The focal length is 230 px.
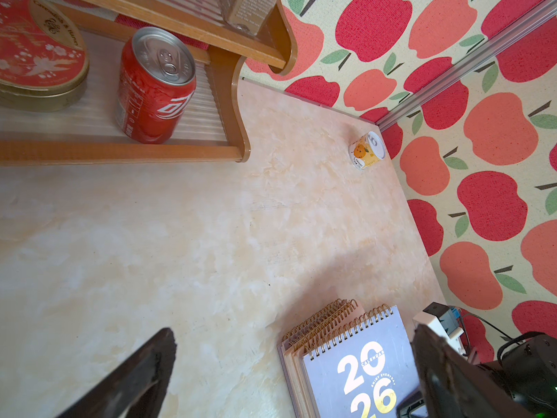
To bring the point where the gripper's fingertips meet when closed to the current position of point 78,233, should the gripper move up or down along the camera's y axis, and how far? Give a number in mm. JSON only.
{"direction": "up", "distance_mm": 26}

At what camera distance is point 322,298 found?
1.292ft

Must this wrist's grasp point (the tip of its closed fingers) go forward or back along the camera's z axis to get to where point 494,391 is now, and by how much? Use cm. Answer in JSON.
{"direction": "back", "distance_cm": 3.7}

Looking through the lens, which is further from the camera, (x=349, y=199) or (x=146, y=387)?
(x=349, y=199)

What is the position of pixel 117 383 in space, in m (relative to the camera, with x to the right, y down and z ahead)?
(-0.046, 0.047, 0.070)

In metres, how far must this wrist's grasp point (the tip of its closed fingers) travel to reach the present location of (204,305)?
0.22

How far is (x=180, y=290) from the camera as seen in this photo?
276 millimetres

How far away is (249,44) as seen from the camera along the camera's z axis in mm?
236

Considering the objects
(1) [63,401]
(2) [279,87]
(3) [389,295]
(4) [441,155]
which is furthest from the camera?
(4) [441,155]

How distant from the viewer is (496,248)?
626mm

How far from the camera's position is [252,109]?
446 mm

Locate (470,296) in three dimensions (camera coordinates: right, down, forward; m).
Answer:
(0.585, 0.249, 0.681)

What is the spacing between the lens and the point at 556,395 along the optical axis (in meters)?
0.24

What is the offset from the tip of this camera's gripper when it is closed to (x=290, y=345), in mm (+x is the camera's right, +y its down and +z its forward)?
(12, 120, 216)

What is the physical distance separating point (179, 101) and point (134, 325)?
213 millimetres

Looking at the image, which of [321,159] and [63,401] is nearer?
[63,401]

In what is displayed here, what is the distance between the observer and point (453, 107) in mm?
683

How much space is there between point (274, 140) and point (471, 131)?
613mm

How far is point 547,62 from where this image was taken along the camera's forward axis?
20.72 inches

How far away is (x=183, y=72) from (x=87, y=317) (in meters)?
0.23

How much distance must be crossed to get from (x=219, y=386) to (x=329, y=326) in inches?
6.24

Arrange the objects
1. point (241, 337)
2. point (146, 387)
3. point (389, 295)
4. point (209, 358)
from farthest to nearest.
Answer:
point (389, 295)
point (241, 337)
point (209, 358)
point (146, 387)

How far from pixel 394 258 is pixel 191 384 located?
504 millimetres

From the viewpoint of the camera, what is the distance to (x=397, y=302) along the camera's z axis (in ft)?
1.71

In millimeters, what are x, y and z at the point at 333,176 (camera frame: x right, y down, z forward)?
(130, -72, 536)

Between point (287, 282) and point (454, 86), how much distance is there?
0.76 meters

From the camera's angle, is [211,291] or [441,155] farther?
[441,155]
